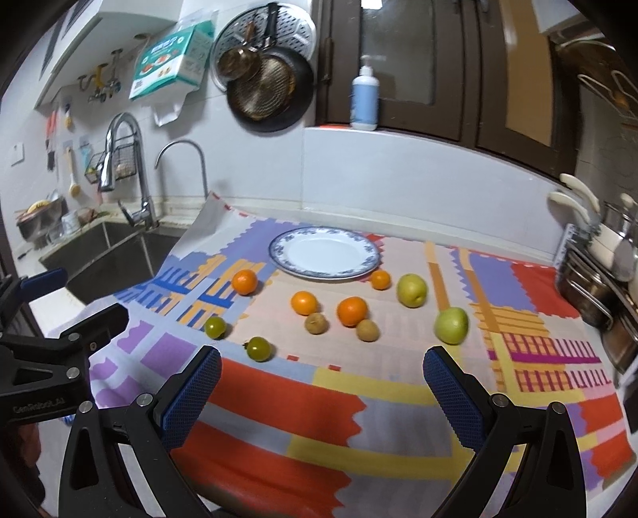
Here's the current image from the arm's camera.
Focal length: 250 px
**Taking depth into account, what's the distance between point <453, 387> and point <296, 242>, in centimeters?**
Approx. 46.2 cm

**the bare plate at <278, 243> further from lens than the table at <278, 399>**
Yes

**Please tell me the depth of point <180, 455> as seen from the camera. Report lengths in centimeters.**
Approx. 15.0 cm

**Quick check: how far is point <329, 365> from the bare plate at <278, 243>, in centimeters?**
Approx. 29.6 cm

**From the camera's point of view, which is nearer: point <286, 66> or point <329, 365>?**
Point <329, 365>

